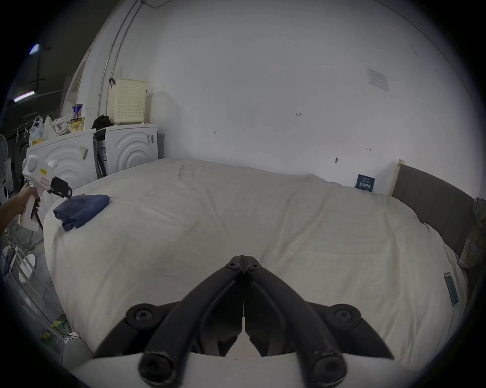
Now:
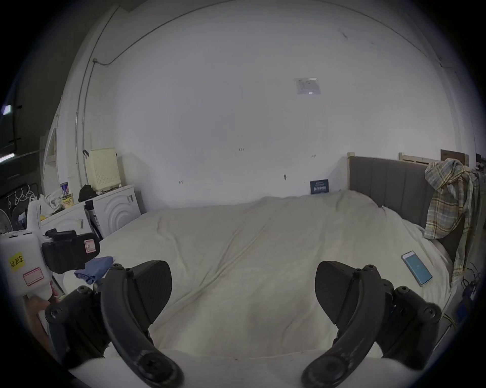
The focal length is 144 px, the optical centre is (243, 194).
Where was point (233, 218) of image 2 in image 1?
[280, 186]
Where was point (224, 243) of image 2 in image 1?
[279, 211]
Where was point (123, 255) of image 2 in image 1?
[126, 198]
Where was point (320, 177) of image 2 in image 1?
[368, 174]
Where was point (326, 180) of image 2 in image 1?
[373, 179]
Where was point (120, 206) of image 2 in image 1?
[137, 144]
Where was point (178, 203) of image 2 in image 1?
[206, 157]
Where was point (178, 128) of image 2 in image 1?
[229, 74]
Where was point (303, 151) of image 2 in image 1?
[361, 140]
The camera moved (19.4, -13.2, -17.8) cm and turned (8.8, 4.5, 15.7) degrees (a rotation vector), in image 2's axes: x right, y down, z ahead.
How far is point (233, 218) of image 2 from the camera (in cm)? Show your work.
Same point in image 1: (280, 186)
Lens distortion: small
With the camera's turn undone = (280, 186) rotated by (-8.8, -4.5, -15.7) degrees = (268, 200)
Disparity in x = 268 − 233 = 35 px
Pixels from centre = 268 − 243 = 25 px
Depth = (focal length × move right − pixels from centre × move ahead) / disparity = (144 × 19.4 − 25 × (-17.8)) / 35 = (2793.6 − (-445)) / 35 = 3238.6 / 35 = 92.5 cm
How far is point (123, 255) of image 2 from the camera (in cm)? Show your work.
Same point in image 1: (126, 198)
Lens distortion: too large to triangulate
Depth ≈ 56.3 cm
